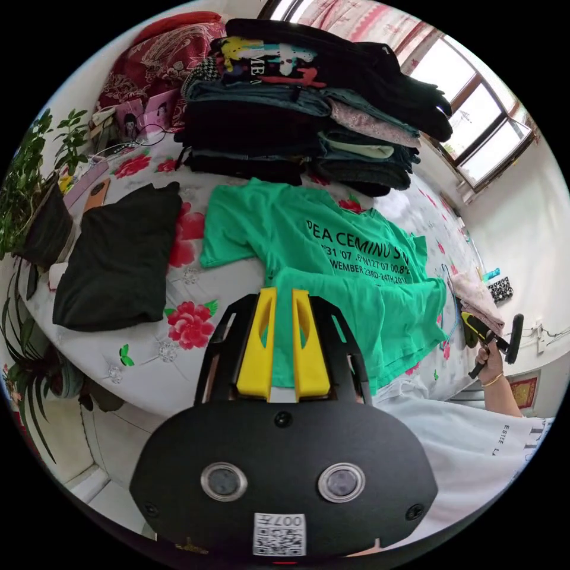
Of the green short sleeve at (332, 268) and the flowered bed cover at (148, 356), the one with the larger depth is the green short sleeve.
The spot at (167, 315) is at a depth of 26.3 centimeters.
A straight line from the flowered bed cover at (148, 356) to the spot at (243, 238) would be 29.9 centimeters long.
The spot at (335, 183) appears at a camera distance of 56.5 centimeters.
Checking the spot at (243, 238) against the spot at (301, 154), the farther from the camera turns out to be the spot at (301, 154).
